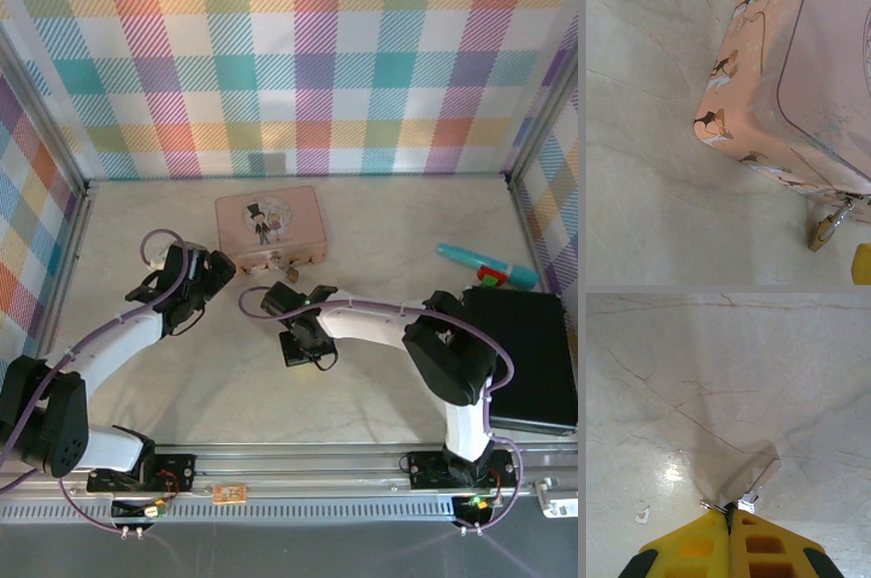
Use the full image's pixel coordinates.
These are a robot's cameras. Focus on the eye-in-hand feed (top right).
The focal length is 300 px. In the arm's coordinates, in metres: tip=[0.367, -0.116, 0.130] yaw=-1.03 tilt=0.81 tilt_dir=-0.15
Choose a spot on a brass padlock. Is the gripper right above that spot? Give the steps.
Brass padlock: pixel (826, 228)
Where the gripper would land: (602, 227)
Offset right in the image: about 0.183 m
Offset up in the image: about -0.010 m
Image right, in the arm's axes = (cos(yaw), sin(yaw)) = (cos(-1.03), sin(-1.03)) = (0.515, -0.857)
Image up, in the arm's axes = (-sin(yaw), cos(yaw)) = (0.857, 0.515)
Move = offset right * image right + offset up * image up = 0.183 * (0.515, -0.857) + (-0.010) * (0.857, 0.515) = (0.086, -0.162) m
New position = tip + move = (0.367, -0.116) + (0.086, -0.162) = (0.453, -0.278) m
Distance to move = sqrt(0.086^2 + (-0.162)^2) = 0.183 m
Lined up (within 0.02 m)? 0.183 >= 0.02, so no
